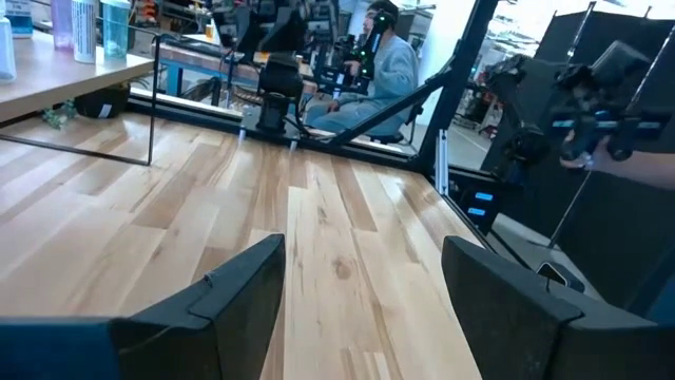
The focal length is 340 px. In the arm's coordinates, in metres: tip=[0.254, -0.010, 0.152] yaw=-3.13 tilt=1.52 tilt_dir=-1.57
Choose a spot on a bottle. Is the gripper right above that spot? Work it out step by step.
Bottle: pixel (82, 38)
Where the gripper would land: below the picture
Error right in the picture ≈ -0.267 m
Error up in the picture ≈ 0.262 m
Picture right, in the arm's axes = (cos(yaw), sin(yaw)) = (cos(-3.13), sin(-3.13)) = (-1.000, -0.012)
Picture up, in the arm's axes = (-sin(yaw), cos(yaw)) = (0.012, -1.000)
Move = error right × picture right + error up × picture up = -0.267 × (-1.000, -0.012) + 0.262 × (0.012, -1.000) = (0.270, -0.259) m
Target = tip + move = (0.254, -0.010) + (0.270, -0.259) = (0.524, -0.269) m
Distance to move = √(0.270² + (-0.259)²) = 0.374 m
Lined up (within 0.02 m)? 0.374 ≥ 0.02, so no
